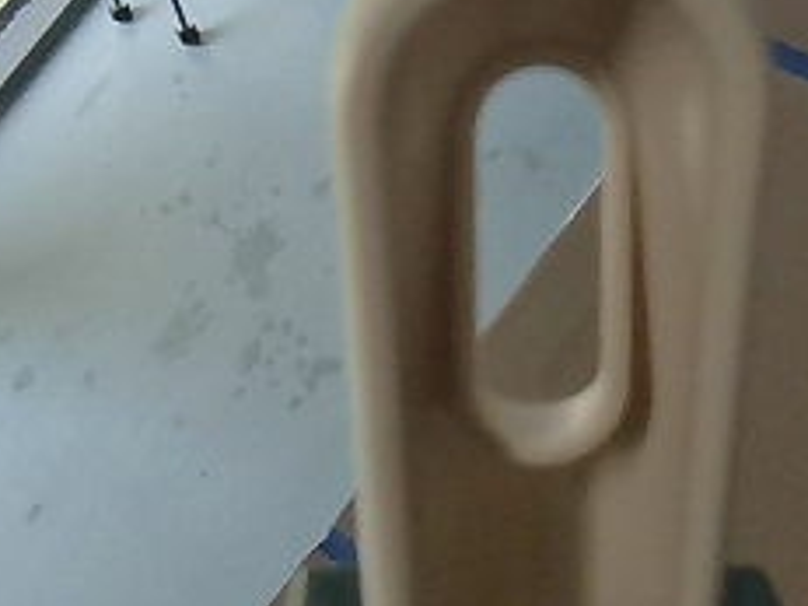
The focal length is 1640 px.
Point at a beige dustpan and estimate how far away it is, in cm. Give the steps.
Pixel: (536, 530)
Edges: (362, 485), (722, 485)
Size in the image = 722 - 362 = 360 px
Actual size ≈ 2.8 cm
Depth = focal length * actual size / size in the image = 1640 * 2.8 / 360 = 12.8 cm
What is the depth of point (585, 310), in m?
0.550
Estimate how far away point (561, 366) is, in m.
0.538
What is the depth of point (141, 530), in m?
1.614
